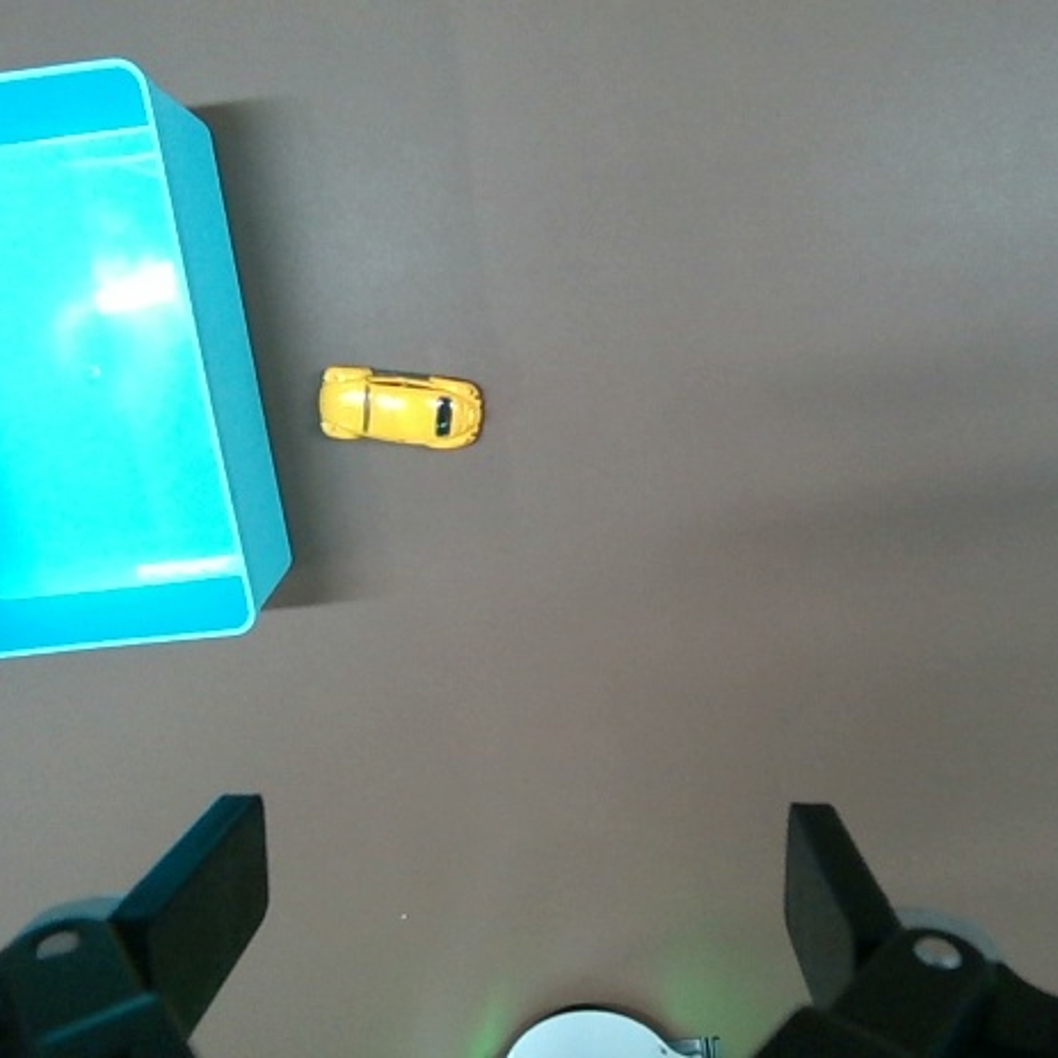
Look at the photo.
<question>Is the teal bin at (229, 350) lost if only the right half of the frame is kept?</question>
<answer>yes</answer>
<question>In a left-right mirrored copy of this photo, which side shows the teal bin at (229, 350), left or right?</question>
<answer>right</answer>
